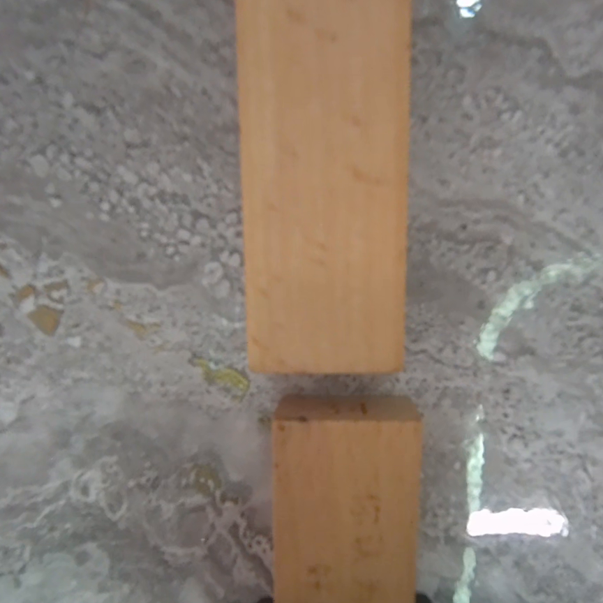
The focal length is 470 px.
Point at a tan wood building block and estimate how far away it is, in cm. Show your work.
Pixel: (346, 444)
Edge pixels: (274, 587), (414, 587)
Size in the image = 414 - 274 = 140 px
True size ≈ 2.4 cm
Depth = focal length × true size / size in the image = 470 × 2.4 / 140 = 8.1 cm
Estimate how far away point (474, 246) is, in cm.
8.4
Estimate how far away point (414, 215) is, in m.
0.083
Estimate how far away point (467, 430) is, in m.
0.090
